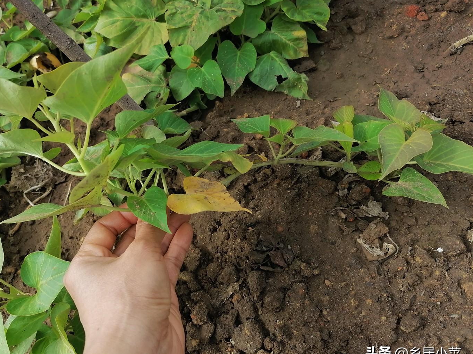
Q: Which sits closer to the camera, the yellow leaf at (203, 198) or the plant stem at (285, 162), in this frame?
A: the yellow leaf
Q: depth from camera for the green heart-shaped leaf at (92, 89)
A: 11.1 inches
Q: How far off is the spot at (291, 96) from whoever took this picture?
A: 21.4 inches
Q: From where this photo was taken, how far away is the spot at (342, 67)?
A: 21.8 inches
Q: For this image, determine the depth of the spot at (187, 304).
A: 17.1 inches
Q: Now find how far the green heart-shaped leaf at (92, 89) is from the yellow leaf at (203, 198).
A: 4.7 inches
Q: At what distance from the camera does the spot at (460, 271) appear?
A: 15.7 inches
